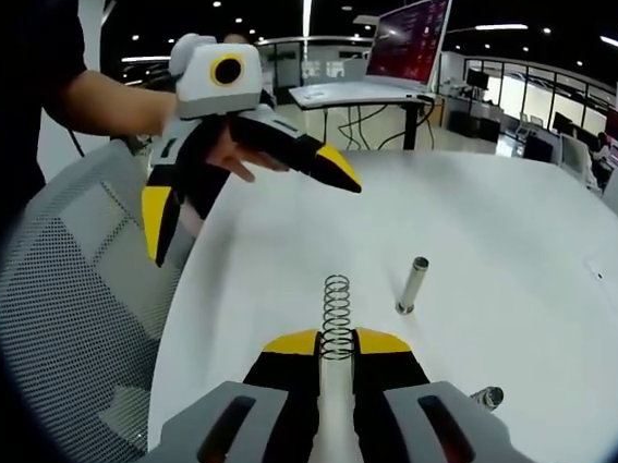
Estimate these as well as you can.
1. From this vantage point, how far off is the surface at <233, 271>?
~234 mm
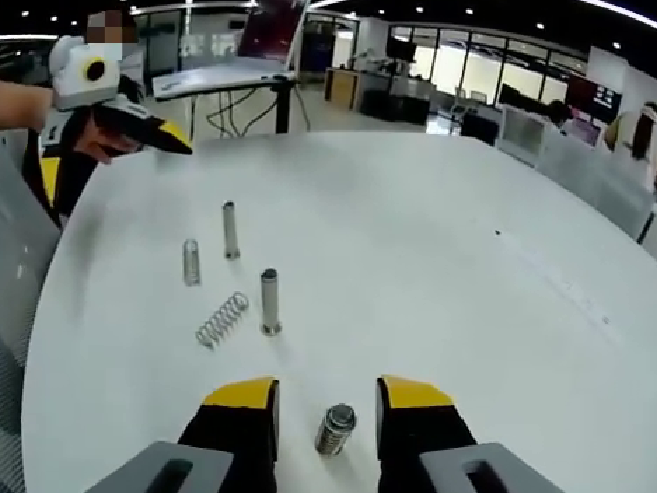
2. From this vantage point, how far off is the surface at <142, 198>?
~365 mm
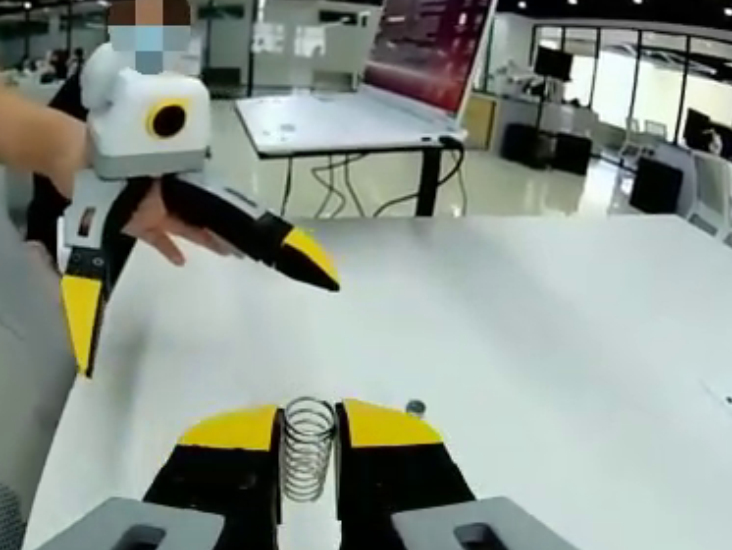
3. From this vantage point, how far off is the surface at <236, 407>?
~274 mm
